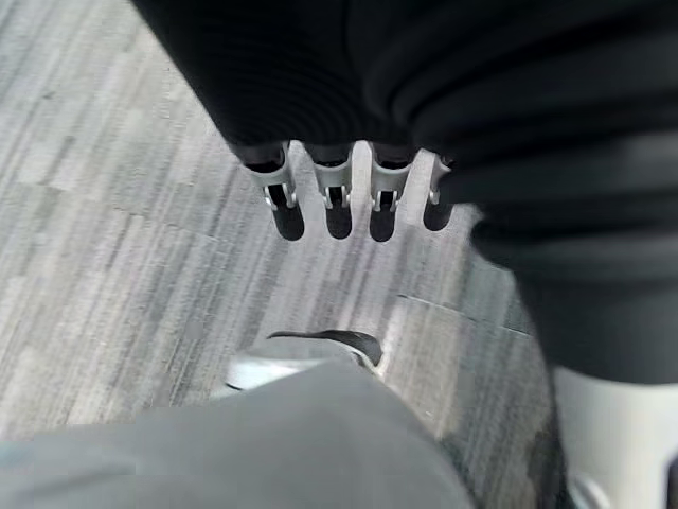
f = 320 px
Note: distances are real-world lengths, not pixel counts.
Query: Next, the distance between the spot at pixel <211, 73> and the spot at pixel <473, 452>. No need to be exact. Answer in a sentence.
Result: It's about 60cm.
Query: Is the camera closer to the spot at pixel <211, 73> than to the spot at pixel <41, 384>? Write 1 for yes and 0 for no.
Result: 1
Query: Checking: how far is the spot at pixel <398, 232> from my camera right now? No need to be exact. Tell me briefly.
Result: About 56cm from the camera.
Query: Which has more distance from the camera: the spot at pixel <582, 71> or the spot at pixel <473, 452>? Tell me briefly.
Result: Probably the spot at pixel <473, 452>.
